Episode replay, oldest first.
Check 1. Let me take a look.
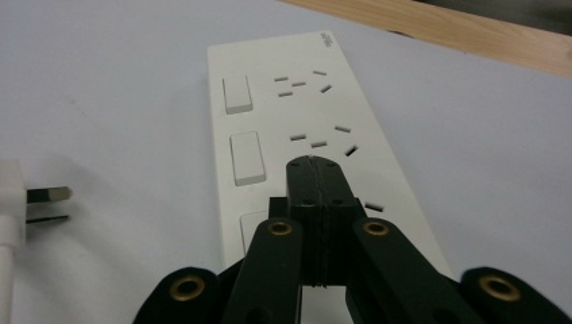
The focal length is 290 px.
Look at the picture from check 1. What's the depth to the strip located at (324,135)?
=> 146 mm.
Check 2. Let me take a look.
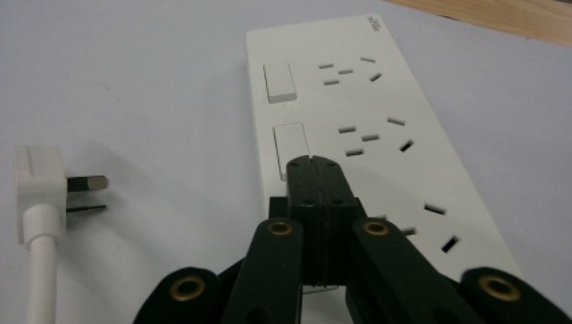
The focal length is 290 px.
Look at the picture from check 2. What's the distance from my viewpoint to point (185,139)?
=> 168 mm.
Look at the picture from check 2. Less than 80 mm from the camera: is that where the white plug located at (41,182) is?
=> No.
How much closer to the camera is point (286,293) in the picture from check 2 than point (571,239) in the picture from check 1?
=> 89 mm.
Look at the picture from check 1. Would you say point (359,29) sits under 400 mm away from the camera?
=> Yes.
